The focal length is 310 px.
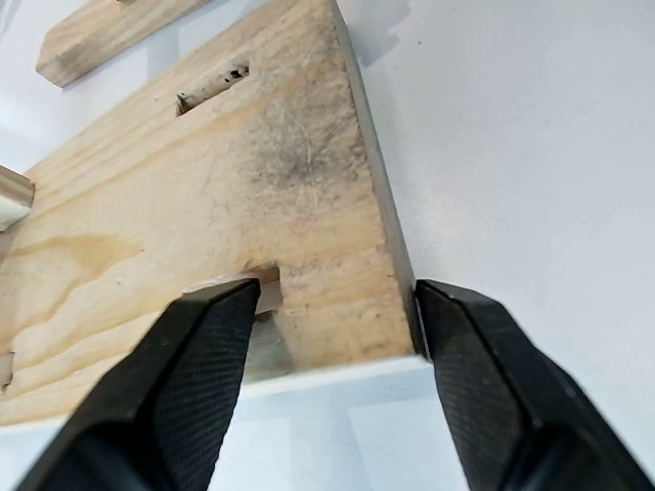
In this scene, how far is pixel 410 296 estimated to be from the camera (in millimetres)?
93

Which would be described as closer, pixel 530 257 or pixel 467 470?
pixel 467 470

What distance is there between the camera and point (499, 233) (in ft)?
0.36

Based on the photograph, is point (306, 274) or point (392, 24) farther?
point (392, 24)

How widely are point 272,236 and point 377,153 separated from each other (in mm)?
49

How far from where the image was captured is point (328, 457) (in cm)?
11.3

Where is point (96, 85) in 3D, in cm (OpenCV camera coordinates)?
(-16.7, -12.8, 21.7)

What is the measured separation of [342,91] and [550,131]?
0.08 m

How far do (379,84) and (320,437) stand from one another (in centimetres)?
15.0

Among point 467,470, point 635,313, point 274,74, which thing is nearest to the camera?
point 467,470

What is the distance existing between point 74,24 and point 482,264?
30.8cm

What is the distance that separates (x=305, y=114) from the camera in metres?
0.11

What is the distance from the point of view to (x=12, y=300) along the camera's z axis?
0.16 m

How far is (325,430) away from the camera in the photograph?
0.12 meters

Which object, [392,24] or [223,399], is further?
[392,24]

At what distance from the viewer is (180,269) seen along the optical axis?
115 millimetres

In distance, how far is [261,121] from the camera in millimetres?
115

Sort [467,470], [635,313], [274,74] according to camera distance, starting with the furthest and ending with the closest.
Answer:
[274,74], [635,313], [467,470]

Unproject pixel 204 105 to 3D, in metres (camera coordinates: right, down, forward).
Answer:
(-0.055, -0.068, 0.131)

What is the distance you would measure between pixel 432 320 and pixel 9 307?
20.7 cm

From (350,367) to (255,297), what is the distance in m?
0.04

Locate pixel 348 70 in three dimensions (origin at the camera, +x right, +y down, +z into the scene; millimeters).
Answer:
(5, -67, 105)

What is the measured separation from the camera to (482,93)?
0.12 metres
